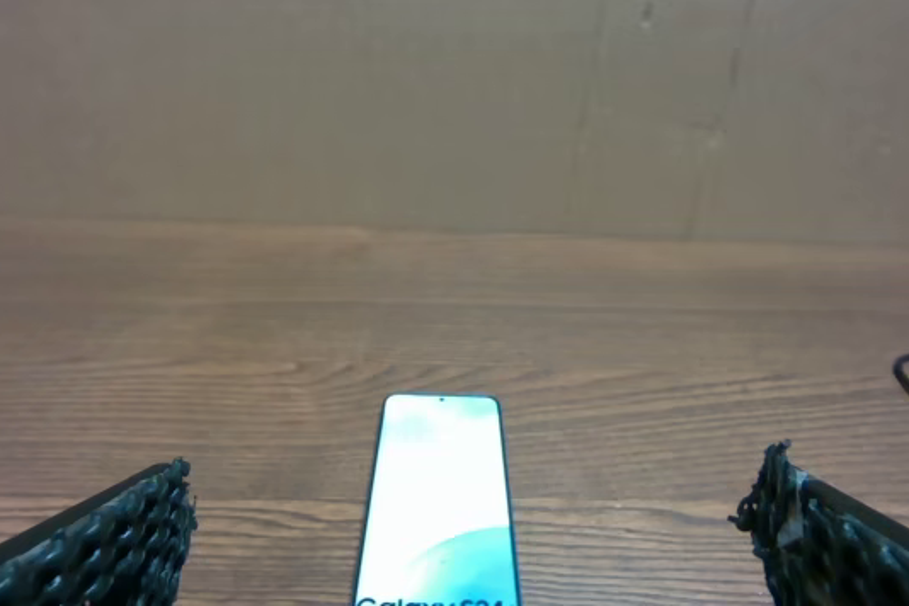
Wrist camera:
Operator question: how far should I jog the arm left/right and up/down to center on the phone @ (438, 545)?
left 0.008 metres; down 0.150 metres
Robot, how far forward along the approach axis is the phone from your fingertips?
0.115 metres
